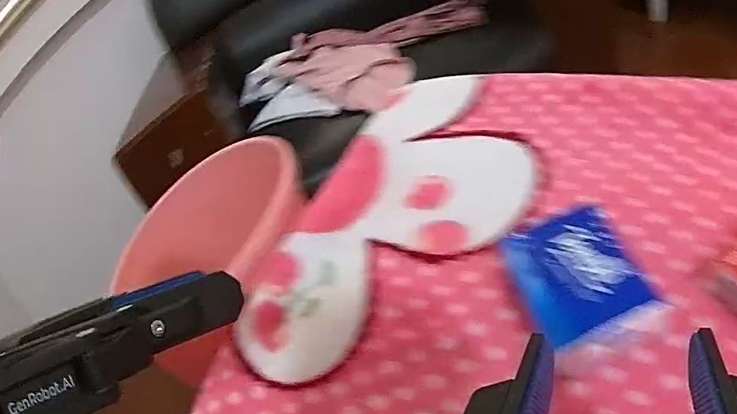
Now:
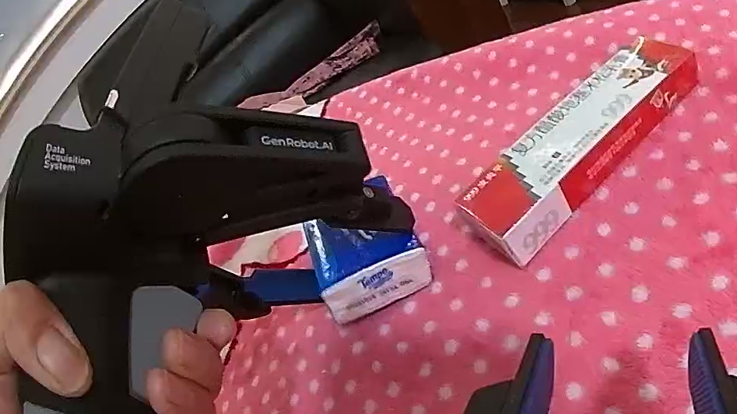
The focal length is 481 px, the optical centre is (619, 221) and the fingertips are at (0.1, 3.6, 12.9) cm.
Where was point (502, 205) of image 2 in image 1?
out of view
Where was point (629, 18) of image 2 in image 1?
out of view
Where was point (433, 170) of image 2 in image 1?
[651, 206]
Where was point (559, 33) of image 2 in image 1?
out of view
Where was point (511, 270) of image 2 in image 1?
out of view
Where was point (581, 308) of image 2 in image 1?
out of view
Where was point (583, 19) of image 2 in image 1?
out of view
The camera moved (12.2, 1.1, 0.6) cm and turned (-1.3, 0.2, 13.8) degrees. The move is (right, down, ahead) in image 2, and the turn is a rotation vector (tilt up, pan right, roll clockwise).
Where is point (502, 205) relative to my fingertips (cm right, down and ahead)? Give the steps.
Same point in image 1: out of view, so can't triangulate
Depth by eye ≈ 20.0 cm
Right of the camera ≈ -5.0 cm
Down from the camera ≈ -0.6 cm
From the fingertips = (right, down, depth) - fingertips = (-5.0, -0.6, 20.0) - (0.1, 3.6, 12.9) = (-5.1, -4.2, 7.1) cm
Between the fingers? no
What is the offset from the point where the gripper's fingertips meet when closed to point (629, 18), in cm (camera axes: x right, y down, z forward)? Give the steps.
Same point in image 1: out of view, so can't triangulate
Depth by eye ≈ 29.2 cm
Right of the camera ≈ 0.6 cm
Down from the camera ≈ -13.1 cm
From the fingertips = (right, down, depth) - fingertips = (0.6, -13.1, 29.2) - (0.1, 3.6, 12.9) = (0.5, -16.7, 16.3) cm
Between the fingers? no
